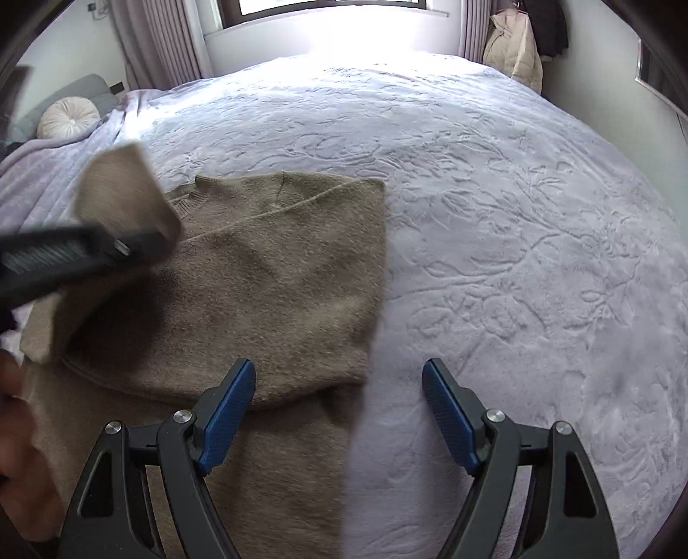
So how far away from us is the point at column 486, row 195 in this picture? Looks like 16.6 cm.
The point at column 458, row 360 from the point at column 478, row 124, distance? About 29.3 cm.
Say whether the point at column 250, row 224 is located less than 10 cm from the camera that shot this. no
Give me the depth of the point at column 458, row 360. 10.7 cm or so.
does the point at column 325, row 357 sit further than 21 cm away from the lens no
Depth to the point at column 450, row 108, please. Somewhere near 27.2 cm.
